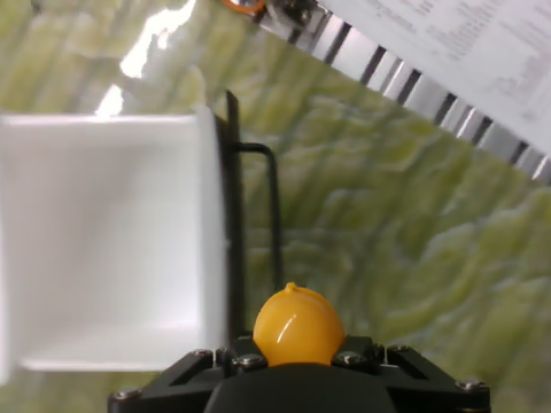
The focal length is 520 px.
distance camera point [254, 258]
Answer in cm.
50.3 centimeters
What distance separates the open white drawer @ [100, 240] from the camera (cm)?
41.0 centimeters
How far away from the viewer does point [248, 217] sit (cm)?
50.4 centimeters
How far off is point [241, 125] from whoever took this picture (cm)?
50.3 centimeters
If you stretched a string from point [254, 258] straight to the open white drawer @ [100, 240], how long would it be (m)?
0.149 meters
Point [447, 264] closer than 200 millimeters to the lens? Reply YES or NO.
NO
